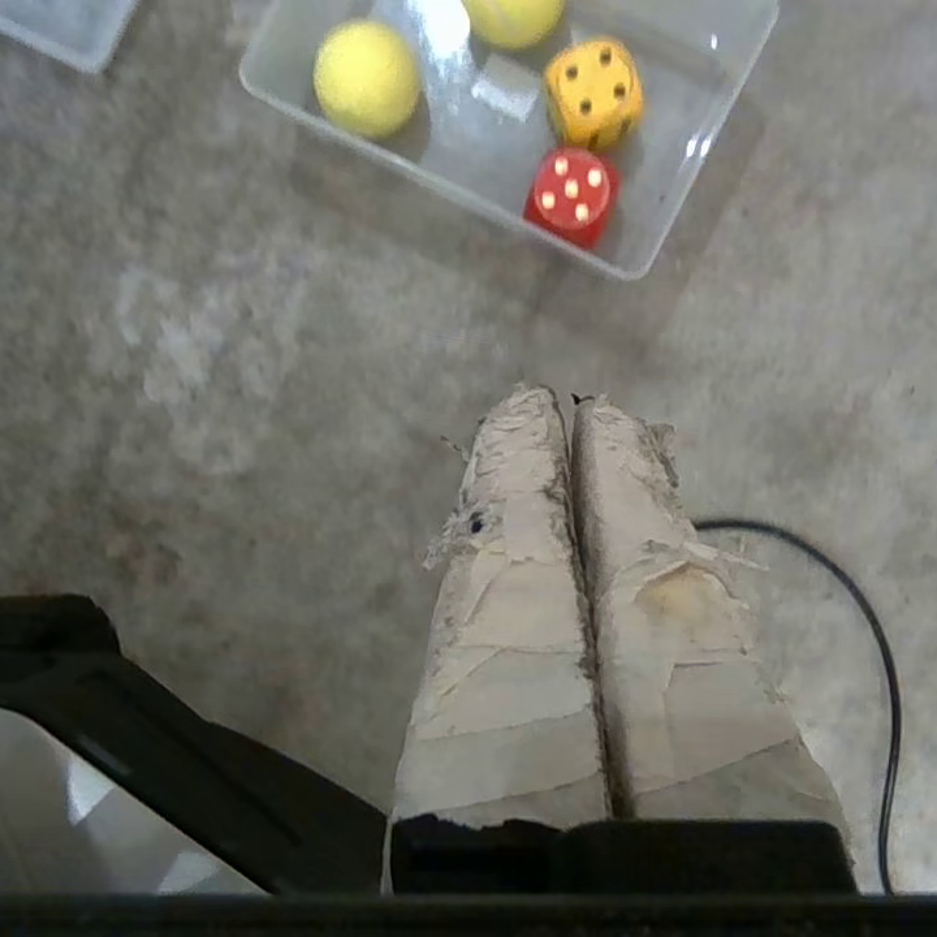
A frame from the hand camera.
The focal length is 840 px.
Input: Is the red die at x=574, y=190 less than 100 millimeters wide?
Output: yes
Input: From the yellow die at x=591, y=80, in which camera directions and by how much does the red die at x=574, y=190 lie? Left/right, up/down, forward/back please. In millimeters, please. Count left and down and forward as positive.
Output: [+10, +64, +5]
